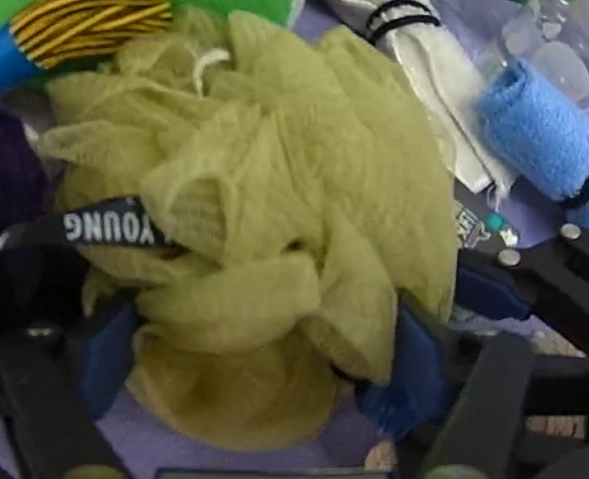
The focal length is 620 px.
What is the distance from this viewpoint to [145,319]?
130 mm

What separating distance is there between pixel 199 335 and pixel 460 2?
0.307 metres

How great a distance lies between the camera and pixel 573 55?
281 millimetres

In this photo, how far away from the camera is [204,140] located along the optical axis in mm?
130

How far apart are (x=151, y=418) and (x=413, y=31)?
0.669 feet

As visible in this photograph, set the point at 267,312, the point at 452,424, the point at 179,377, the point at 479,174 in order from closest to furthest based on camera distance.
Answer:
1. the point at 452,424
2. the point at 267,312
3. the point at 179,377
4. the point at 479,174

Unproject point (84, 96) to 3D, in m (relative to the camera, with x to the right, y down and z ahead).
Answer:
(-0.052, -0.035, 0.144)

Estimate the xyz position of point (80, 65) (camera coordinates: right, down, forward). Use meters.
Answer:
(-0.059, -0.047, 0.158)

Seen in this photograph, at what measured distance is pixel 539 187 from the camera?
27.9cm

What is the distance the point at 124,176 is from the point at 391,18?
0.190 meters

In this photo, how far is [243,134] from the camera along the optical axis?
0.133 metres

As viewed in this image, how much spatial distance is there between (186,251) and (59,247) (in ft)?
0.089

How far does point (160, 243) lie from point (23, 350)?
4.4 centimetres

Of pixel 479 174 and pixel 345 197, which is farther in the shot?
pixel 479 174

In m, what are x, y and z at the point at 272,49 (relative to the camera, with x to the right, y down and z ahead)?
(-0.005, -0.047, 0.147)

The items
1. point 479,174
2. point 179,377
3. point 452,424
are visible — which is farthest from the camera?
point 479,174

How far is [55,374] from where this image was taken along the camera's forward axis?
0.084 m

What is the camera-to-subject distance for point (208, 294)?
4.90 inches

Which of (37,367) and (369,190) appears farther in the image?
(369,190)

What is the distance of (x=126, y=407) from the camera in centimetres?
19.2

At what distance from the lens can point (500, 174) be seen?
282 mm

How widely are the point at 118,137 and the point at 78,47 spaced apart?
1.45 inches

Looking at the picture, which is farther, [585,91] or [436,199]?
[585,91]
